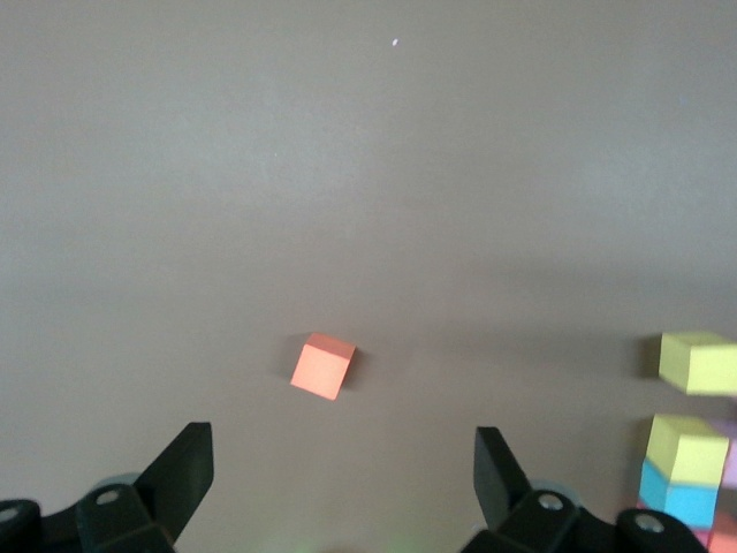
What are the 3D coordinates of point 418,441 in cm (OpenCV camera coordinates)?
(6.8, 23.3, 64.8)

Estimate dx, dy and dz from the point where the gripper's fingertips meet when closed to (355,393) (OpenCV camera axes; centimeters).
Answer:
(-1.4, 9.9, 47.9)

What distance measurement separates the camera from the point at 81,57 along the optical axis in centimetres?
58.9

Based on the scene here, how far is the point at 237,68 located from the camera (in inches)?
22.64

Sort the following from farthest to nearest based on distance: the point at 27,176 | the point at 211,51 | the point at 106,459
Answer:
the point at 106,459 → the point at 27,176 → the point at 211,51

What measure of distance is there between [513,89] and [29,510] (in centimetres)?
59.6

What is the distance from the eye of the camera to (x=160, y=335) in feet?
2.137

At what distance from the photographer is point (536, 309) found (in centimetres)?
60.0

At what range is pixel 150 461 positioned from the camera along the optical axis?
691 mm

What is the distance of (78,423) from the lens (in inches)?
27.13

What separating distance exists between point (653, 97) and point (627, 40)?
7.5cm

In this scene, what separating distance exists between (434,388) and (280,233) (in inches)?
12.04

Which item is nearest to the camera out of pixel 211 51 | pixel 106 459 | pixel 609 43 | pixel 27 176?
pixel 609 43

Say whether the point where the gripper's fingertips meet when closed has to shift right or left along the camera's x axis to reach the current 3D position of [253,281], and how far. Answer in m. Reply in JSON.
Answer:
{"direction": "left", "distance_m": 0.155}

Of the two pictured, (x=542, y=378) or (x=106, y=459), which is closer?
(x=542, y=378)

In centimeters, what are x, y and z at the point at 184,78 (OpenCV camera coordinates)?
(-24.7, -26.6, 58.3)

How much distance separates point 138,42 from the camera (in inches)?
22.80

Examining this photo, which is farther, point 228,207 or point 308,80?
point 228,207

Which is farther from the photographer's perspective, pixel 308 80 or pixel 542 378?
pixel 542 378

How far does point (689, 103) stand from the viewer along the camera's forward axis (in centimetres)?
54.1

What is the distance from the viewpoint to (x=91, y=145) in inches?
23.98

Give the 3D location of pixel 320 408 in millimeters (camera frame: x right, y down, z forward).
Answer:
(-75, 185, 651)

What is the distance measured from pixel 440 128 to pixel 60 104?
1.690ft

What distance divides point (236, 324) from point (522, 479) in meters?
0.572

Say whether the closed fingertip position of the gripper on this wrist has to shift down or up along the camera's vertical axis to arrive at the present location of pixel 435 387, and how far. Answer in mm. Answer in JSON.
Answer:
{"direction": "down", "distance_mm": 88}

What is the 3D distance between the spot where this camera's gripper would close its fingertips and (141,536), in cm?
8.6

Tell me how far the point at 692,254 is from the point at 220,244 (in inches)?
24.69
